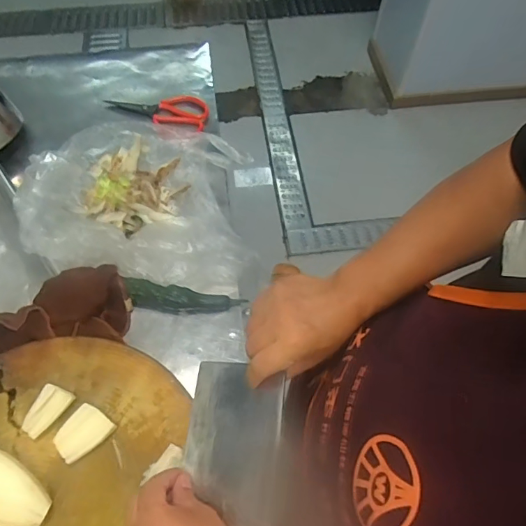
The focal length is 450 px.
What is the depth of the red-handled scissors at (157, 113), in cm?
87.4
